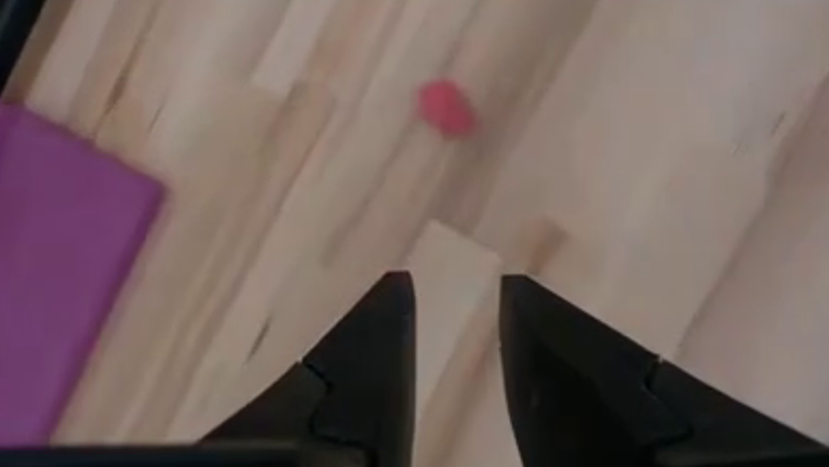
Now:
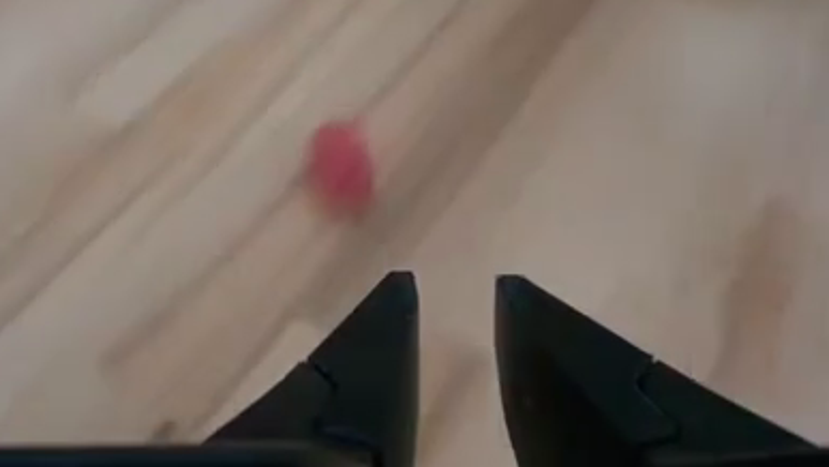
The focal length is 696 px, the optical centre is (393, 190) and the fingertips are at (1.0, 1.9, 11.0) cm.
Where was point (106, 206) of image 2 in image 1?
[295, 157]
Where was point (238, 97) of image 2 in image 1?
[360, 47]
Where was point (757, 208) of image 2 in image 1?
out of view
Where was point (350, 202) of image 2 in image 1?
[457, 128]
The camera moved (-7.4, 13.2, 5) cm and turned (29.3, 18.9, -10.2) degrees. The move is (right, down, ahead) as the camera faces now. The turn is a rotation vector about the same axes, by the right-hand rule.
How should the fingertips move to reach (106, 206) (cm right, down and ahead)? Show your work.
Match in image 1: (295, 157)
Lens distortion: small
Without the rotation = (295, 157) rotated by (-29.3, -18.9, 10.2) degrees = (-20, 512)
Shift in y = 512 - 206 = 306 px
Pixels from centre = 512 - 190 = 322 px
Depth = (focal length * move down - pixels from centre * move ahead) / shift = (696 * 13.2 - 322 * 5) / 306 = (9187.2 - 1610) / 306 = 7577.2 / 306 = 24.8 cm
Right of the camera = (x - centre x) * depth / focal length = (106 - 393) * 24.8 / 696 = -10.2 cm
Down from the camera = (y - centre y) * depth / focal length = (206 - 190) * 24.8 / 696 = 0.6 cm
From the fingertips = (right, down, depth) - fingertips = (-10.2, 0.6, 24.8) - (1.0, 1.9, 11.0) = (-11.2, -1.3, 13.8) cm
Between the fingers? no
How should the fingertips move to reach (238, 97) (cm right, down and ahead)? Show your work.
Match in image 1: (360, 47)
Lens distortion: small
Without the rotation = (360, 47) rotated by (-29.3, -18.9, 10.2) degrees = (104, 389)
Shift in y = 389 - 97 = 292 px
Pixels from centre = 389 - 190 = 199 px
Depth = (focal length * move down - pixels from centre * move ahead) / shift = (696 * 13.2 - 199 * 5) / 292 = (9187.2 - 995) / 292 = 8192.2 / 292 = 28.1 cm
Right of the camera = (x - centre x) * depth / focal length = (238 - 393) * 28.1 / 696 = -6.3 cm
Down from the camera = (y - centre y) * depth / focal length = (97 - 190) * 28.1 / 696 = -3.8 cm
From the fingertips = (right, down, depth) - fingertips = (-6.3, -3.8, 28.1) - (1.0, 1.9, 11.0) = (-7.3, -5.7, 17.1) cm
Between the fingers? no
